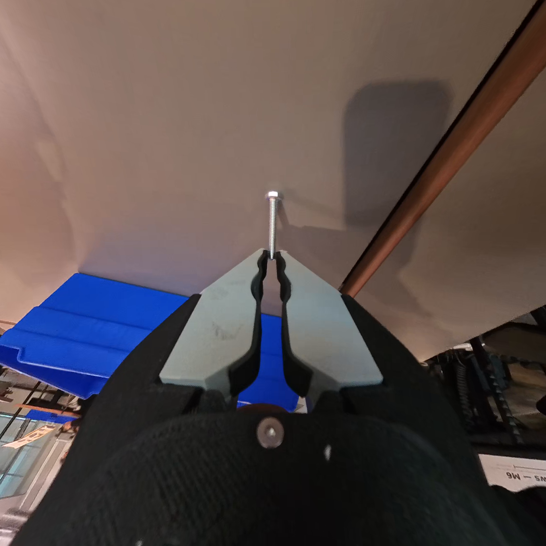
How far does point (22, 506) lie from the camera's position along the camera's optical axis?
4378 millimetres

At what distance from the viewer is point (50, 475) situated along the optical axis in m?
4.50

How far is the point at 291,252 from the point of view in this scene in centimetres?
19.9

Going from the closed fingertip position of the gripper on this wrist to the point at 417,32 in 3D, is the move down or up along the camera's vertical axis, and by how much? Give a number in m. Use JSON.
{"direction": "up", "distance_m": 0.083}

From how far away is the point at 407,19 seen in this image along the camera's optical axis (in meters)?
0.09

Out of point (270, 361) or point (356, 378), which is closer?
point (356, 378)

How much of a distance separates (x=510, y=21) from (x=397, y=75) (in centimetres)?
3.9

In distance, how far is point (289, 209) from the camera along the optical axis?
0.546 feet

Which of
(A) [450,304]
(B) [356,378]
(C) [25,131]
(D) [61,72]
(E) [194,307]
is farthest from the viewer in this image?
(A) [450,304]

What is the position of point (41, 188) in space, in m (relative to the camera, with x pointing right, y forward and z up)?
(-0.181, 0.179, 0.066)

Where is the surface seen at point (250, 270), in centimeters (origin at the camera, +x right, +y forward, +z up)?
(-1.1, 11.1, 0.1)

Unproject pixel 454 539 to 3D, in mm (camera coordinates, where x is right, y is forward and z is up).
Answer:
(29, 37, -43)

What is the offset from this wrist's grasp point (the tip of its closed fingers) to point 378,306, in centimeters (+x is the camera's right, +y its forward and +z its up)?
(11.3, 9.0, -5.0)

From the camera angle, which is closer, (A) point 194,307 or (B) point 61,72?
(A) point 194,307

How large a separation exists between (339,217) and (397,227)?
0.04m

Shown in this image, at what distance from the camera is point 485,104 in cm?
10.8

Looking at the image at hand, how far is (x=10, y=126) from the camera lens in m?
0.14

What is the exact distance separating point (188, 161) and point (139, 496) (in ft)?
0.52

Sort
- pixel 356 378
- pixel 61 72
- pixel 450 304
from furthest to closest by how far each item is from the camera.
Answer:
pixel 450 304
pixel 61 72
pixel 356 378

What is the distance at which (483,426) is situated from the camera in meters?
1.75

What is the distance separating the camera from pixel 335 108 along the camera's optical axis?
116 millimetres

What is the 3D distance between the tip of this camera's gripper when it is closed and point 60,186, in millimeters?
172

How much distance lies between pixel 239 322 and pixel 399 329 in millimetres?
256

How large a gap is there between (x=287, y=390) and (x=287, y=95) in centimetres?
23.0

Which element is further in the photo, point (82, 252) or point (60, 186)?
point (82, 252)

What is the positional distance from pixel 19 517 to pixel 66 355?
25.169 feet

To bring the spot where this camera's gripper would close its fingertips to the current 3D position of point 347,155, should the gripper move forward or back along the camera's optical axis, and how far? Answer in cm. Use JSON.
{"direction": "back", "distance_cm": 1.9}
